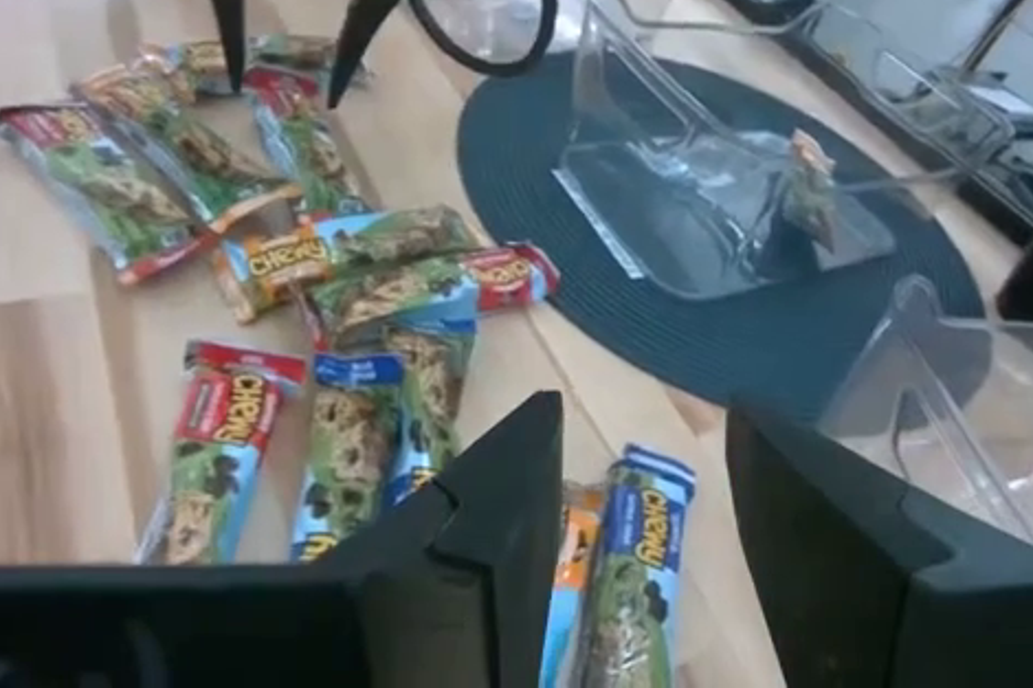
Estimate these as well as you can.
> How much is the width of the wrapper seen at (x=126, y=212) in millimetres?
To grasp the wrapper seen at (x=126, y=212), the gripper must open about 35 millimeters.
> If I'm looking through this camera, how far away is the wrapper seen at (x=126, y=212) in millimetres?
The wrapper seen at (x=126, y=212) appears at a camera distance of 306 millimeters.
